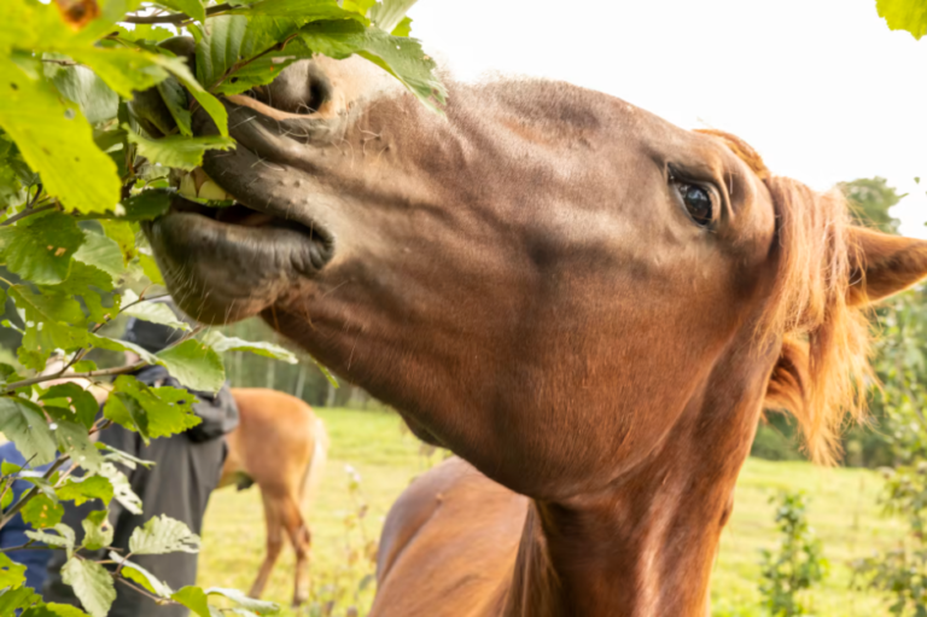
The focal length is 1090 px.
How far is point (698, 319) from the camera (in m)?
0.869
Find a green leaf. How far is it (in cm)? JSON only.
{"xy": [378, 53], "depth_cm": 70.6}
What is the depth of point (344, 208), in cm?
77.3
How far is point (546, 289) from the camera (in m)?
0.829
